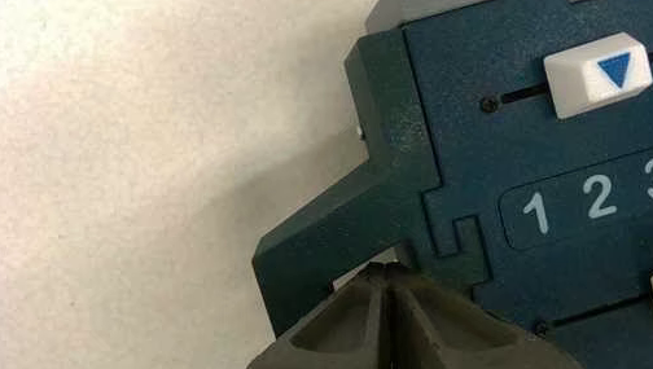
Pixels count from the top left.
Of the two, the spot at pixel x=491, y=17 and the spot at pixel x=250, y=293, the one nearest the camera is the spot at pixel x=491, y=17.
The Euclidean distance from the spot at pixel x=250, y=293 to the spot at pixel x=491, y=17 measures 14.2 centimeters.
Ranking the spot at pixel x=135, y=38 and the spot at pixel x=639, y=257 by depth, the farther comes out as the spot at pixel x=135, y=38.
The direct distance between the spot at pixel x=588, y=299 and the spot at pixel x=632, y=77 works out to 5.5 centimeters.
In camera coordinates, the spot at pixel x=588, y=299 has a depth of 13.5 centimeters.
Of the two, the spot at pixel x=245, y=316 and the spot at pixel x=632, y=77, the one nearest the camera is the spot at pixel x=632, y=77.
